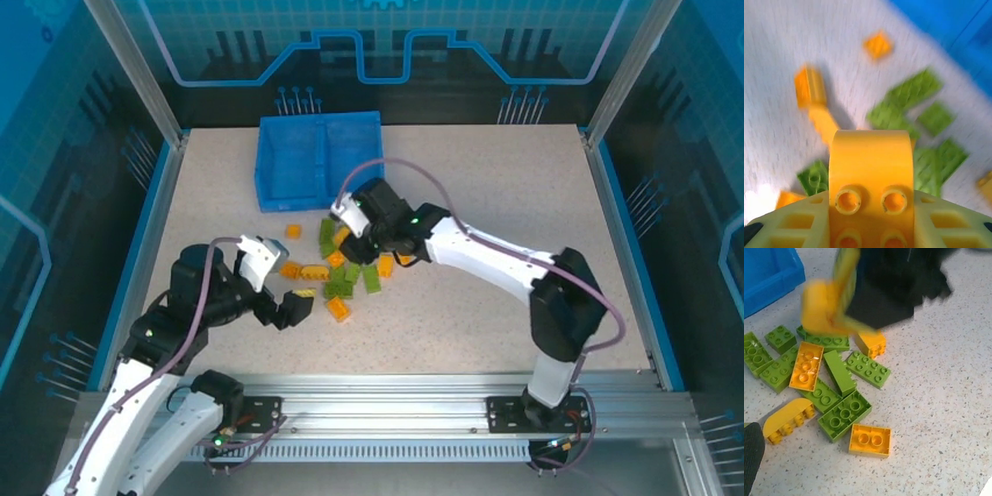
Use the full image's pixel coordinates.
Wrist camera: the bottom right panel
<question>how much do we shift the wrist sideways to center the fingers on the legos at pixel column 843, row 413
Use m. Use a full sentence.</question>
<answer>Laterally, the legos at pixel column 843, row 413 lies away from the gripper tips by 0.052 metres left.</answer>
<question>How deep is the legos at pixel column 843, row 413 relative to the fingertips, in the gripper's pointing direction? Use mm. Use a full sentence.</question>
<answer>The legos at pixel column 843, row 413 lies ahead of the gripper tips, along the gripper axis, by 178 millimetres.</answer>
